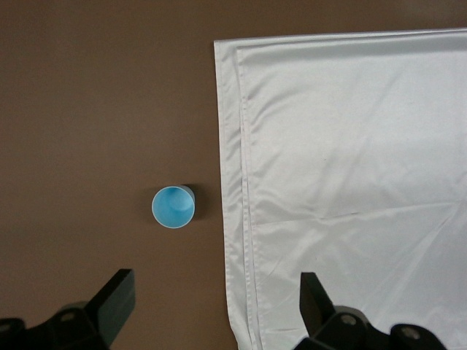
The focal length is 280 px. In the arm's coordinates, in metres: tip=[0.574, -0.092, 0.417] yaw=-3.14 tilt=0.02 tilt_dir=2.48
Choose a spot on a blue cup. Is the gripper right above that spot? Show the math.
Blue cup: pixel (174, 202)
Going straight down, the gripper lands at: (228, 188)
Gap right in the picture ≈ -0.112 m
Gap up in the picture ≈ -0.026 m
Picture right, in the arm's axes = (cos(yaw), sin(yaw)) = (cos(-3.14), sin(-3.14)) = (-1.000, -0.002)
Picture up, in the arm's axes = (-sin(yaw), cos(yaw)) = (0.002, -1.000)
Move = gap right × picture right + gap up × picture up = -0.112 × (-1.000, -0.002) + (-0.026) × (0.002, -1.000) = (0.112, 0.026) m
Goal = tip + move = (0.574, -0.092) + (0.112, 0.026) = (0.686, -0.066) m
Distance to move = √(0.112² + 0.026²) = 0.115 m
Lined up (within 0.02 m)? 0.115 ≥ 0.02, so no
